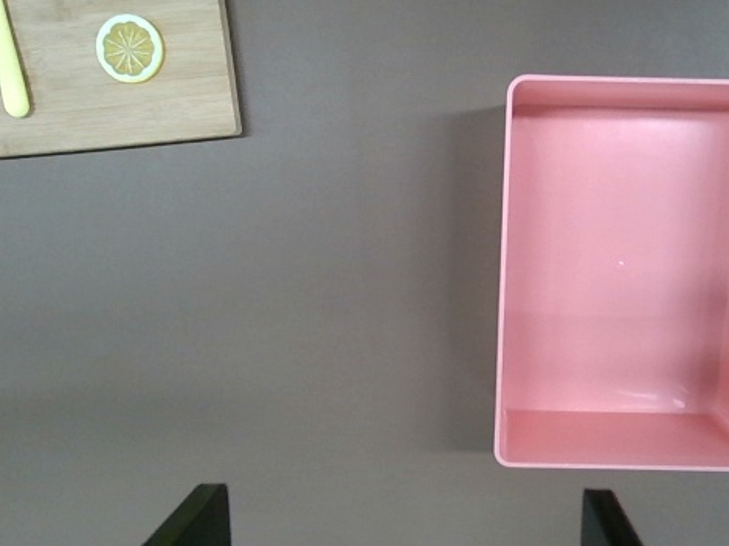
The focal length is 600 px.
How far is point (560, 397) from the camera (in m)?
0.60
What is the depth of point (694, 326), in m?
0.59
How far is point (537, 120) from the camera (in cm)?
55.2
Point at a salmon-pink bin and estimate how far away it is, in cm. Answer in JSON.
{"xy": [655, 202], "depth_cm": 56.4}
